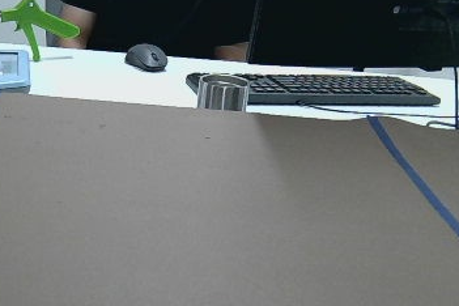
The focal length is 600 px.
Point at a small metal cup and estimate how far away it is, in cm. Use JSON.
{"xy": [221, 92], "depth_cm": 67.2}
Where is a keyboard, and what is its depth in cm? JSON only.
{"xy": [309, 89], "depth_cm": 107.9}
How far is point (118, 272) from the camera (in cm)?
35.0
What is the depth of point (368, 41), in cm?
72.6
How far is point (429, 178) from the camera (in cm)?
51.7
